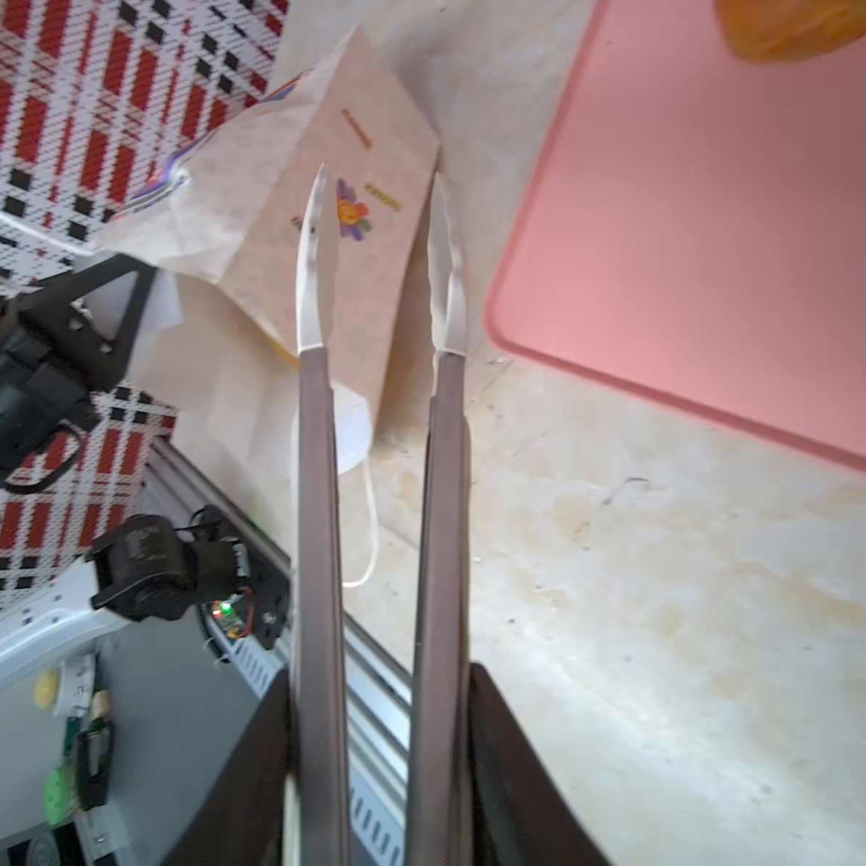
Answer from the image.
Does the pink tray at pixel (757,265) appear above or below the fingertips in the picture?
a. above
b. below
a.
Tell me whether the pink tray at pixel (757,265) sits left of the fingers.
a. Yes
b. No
b.
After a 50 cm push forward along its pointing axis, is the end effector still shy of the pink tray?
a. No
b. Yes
a.
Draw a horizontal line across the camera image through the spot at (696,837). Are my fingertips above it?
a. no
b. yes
b.
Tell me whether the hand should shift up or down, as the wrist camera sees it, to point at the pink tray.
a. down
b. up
b.
